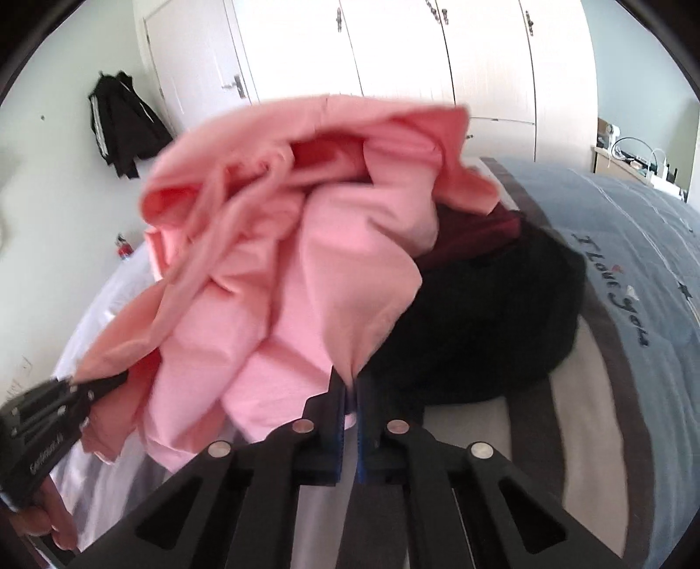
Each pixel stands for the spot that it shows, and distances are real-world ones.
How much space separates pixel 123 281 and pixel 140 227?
153.7 centimetres

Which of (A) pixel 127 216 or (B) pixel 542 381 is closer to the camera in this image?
(B) pixel 542 381

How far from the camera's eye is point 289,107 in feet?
0.513

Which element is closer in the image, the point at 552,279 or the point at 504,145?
the point at 552,279

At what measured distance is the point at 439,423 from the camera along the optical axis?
0.506 ft

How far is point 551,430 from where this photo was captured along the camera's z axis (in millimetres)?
125

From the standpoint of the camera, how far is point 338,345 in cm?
11.2

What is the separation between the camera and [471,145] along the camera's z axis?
3.303 feet

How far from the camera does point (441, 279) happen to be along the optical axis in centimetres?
17.0

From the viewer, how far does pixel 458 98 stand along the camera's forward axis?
0.868 metres

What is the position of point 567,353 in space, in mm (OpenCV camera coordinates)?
(168, 38, 158)

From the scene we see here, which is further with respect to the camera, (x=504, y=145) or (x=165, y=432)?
(x=504, y=145)

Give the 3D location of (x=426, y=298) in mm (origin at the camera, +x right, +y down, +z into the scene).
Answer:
(49, -4, 167)

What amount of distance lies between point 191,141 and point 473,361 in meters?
0.275

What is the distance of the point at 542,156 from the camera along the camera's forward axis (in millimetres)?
924

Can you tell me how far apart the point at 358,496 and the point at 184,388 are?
0.391 ft

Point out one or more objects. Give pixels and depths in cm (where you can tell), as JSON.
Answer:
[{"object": "blue-grey quilt", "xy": [648, 280]}, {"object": "pink garment", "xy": [280, 263]}, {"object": "black garment", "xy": [490, 324], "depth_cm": 16.9}, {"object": "dark red garment", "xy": [477, 232]}]

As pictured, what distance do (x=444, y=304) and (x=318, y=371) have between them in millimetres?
91
